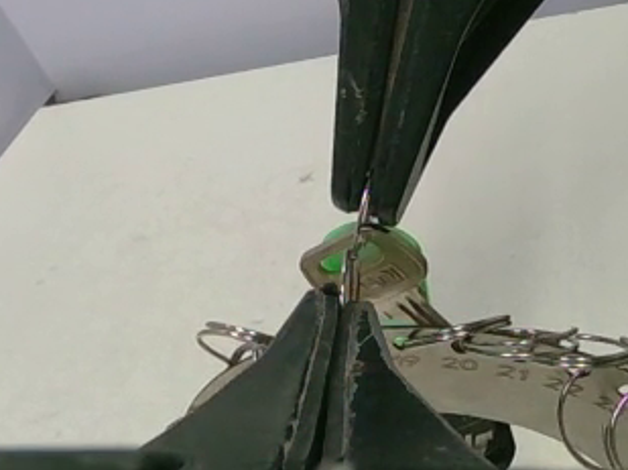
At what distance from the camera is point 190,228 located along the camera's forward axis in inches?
25.31

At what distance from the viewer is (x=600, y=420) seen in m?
0.164

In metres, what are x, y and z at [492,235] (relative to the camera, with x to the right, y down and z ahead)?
(0.117, 0.000, 0.517)

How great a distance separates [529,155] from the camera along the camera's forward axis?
0.561 m

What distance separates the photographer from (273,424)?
8.7cm

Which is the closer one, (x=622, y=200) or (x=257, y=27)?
(x=622, y=200)

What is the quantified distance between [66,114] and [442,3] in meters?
0.799

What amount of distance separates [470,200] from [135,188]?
31.4 centimetres

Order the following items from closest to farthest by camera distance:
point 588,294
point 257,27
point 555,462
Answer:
point 555,462 < point 588,294 < point 257,27

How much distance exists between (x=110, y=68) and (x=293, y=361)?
2.856 feet

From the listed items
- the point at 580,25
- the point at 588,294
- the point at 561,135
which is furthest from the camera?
the point at 580,25

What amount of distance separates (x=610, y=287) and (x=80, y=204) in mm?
472

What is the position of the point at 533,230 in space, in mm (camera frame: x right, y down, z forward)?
(142, -3, 507)

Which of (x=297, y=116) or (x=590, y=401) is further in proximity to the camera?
(x=297, y=116)

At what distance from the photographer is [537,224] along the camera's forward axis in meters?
0.510

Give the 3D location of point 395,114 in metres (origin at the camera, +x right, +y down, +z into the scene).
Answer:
(0.015, -0.022, 0.146)

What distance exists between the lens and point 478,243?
0.517 m

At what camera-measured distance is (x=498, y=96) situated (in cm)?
62.4

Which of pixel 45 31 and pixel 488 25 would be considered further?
pixel 45 31

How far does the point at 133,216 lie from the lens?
684mm

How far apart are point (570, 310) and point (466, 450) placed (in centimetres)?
39.8

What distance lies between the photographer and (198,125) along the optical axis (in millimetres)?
759
